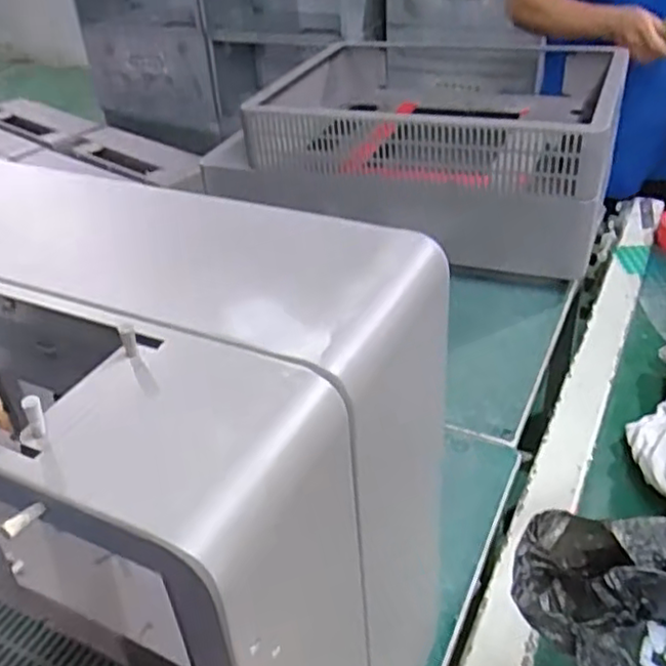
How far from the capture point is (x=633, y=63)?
1.04m

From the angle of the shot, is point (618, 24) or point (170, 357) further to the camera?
point (618, 24)

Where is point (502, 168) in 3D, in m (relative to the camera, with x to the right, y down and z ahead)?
(0.206, -0.200, 0.843)

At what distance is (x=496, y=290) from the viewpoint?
0.92 meters

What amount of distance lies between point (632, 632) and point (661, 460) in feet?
0.81

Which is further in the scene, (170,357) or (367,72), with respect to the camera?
(367,72)

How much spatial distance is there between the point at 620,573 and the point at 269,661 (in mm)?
259

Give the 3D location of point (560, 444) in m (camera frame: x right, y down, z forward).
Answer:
(0.228, 0.111, 0.695)

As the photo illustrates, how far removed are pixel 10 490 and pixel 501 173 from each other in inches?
28.82

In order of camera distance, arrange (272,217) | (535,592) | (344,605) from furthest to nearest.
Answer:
(535,592) > (272,217) > (344,605)

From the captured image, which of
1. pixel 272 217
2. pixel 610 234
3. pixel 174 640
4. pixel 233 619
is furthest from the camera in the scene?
pixel 610 234

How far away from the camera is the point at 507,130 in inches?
32.04

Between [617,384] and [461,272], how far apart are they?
0.26 meters

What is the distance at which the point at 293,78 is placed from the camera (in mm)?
1078

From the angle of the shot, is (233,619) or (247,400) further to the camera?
(247,400)

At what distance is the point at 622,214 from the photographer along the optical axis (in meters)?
1.05

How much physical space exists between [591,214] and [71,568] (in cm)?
69.5

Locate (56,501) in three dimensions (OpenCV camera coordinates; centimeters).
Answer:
(-8.9, 5.4, 22.3)

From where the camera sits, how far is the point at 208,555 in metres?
0.21

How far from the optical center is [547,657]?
540 millimetres

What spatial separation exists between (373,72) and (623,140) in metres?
0.44

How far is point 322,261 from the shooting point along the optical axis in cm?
32.3

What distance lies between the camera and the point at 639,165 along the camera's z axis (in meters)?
1.21
